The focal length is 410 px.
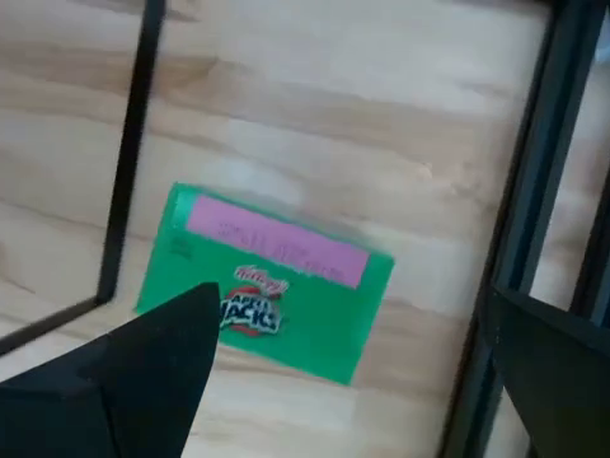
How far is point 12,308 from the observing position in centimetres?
26.2

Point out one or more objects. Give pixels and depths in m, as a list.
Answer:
- black table frame rail (544, 138): 0.215 m

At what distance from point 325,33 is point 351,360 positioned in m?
0.19

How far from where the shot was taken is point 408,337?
251 millimetres

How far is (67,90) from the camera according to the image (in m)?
0.25

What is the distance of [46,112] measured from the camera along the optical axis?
249mm

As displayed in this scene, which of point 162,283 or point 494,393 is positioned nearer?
point 162,283

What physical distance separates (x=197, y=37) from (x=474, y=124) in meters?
0.17

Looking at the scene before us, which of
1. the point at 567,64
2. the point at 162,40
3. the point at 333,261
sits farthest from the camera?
the point at 162,40

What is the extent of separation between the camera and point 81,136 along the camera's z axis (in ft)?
0.82

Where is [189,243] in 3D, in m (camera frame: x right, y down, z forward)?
(-0.035, 0.005, 0.127)

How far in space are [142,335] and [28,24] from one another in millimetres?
259

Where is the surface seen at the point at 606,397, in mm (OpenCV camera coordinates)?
(49, 27, 64)

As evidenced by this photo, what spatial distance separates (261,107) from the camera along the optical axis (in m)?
0.24

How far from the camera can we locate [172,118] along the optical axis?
0.24 metres

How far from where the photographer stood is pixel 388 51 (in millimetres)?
235

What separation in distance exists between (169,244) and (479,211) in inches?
7.29

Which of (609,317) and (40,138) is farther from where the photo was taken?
(40,138)
